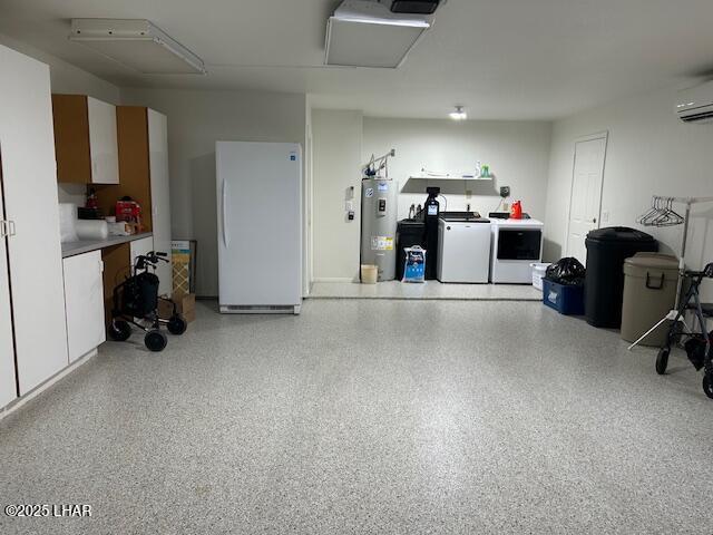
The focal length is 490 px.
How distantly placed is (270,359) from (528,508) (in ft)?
7.76

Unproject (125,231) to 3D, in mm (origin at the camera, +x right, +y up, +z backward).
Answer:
(-2169, 340, -4555)

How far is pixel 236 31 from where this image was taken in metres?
3.47

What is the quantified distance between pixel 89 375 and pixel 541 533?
3.16m

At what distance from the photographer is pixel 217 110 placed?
564cm

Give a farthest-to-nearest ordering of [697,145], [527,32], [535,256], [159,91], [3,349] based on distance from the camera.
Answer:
1. [535,256]
2. [159,91]
3. [697,145]
4. [527,32]
5. [3,349]

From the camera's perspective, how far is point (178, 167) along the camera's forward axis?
18.7ft

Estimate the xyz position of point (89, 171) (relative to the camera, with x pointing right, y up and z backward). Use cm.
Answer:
(-235, 85, -429)

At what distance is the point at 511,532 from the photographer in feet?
6.46

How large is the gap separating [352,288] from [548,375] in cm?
338

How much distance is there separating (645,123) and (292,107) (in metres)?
3.91

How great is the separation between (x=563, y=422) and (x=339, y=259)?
14.7 feet

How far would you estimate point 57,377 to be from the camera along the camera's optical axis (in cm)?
343

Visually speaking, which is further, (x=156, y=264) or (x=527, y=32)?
(x=156, y=264)

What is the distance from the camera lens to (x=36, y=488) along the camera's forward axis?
2203mm

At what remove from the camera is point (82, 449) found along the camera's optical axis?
99.9 inches

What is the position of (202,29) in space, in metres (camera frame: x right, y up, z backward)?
(-1.09, 1.69, -3.44)

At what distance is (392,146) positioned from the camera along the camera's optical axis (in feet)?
25.1

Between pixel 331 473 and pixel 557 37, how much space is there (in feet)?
10.5

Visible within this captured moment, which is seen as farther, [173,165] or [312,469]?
[173,165]

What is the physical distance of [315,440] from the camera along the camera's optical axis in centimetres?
267

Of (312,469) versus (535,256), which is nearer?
(312,469)

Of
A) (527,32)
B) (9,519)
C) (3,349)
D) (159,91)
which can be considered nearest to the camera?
(9,519)
